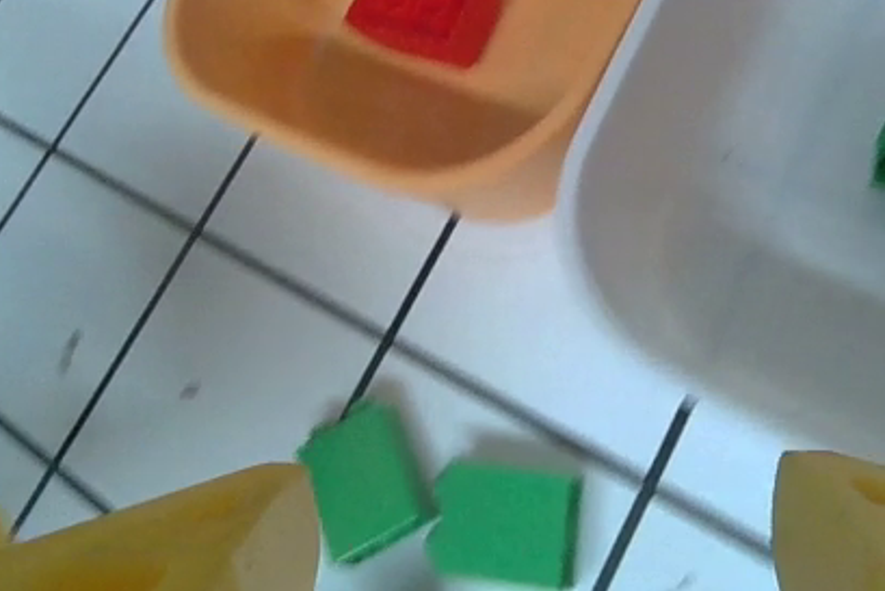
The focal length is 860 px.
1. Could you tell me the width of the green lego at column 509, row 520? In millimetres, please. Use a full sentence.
The real width of the green lego at column 509, row 520 is roughly 39 mm.
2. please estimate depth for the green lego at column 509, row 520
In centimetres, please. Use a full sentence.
Looking through the camera, the green lego at column 509, row 520 is about 24.0 cm away.
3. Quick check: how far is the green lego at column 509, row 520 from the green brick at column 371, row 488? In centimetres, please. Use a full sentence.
The real-world distance between the green lego at column 509, row 520 and the green brick at column 371, row 488 is approximately 4.5 cm.
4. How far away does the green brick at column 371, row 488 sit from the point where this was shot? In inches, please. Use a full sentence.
The z-distance from the camera to the green brick at column 371, row 488 is 10.1 in.
